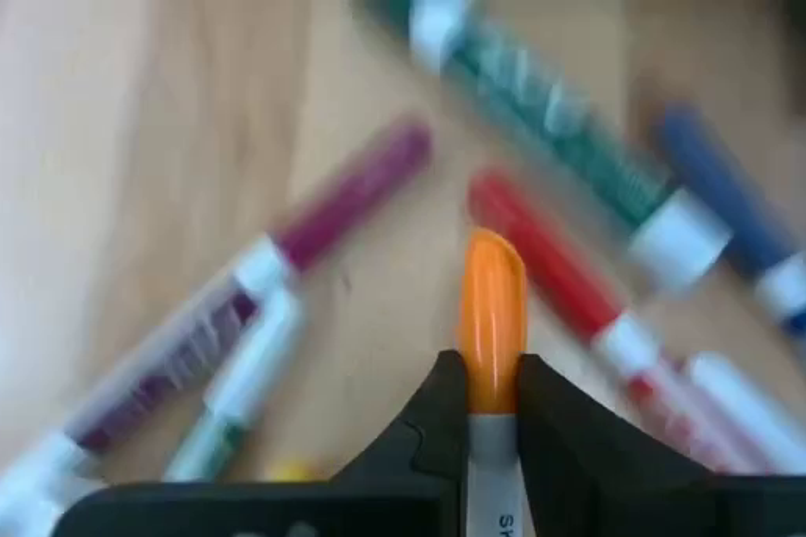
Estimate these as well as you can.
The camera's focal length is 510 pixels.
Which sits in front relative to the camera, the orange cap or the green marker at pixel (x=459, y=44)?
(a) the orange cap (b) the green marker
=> a
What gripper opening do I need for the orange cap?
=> 1.3 cm
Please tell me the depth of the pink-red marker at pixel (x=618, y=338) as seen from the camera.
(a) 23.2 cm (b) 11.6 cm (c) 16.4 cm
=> b
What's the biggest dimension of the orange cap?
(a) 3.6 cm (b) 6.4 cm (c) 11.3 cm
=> a
